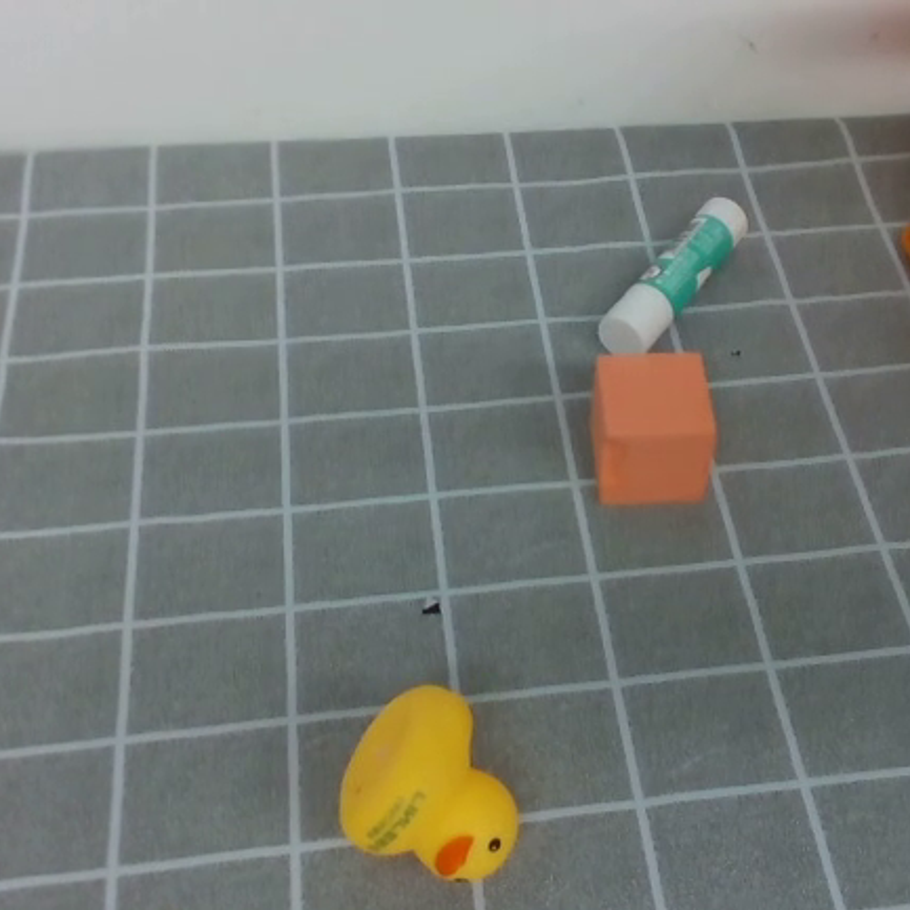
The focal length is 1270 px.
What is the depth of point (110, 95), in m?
0.549
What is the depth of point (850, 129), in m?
0.591
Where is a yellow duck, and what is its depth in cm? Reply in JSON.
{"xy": [412, 789], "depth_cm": 33.6}
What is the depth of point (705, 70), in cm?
57.4
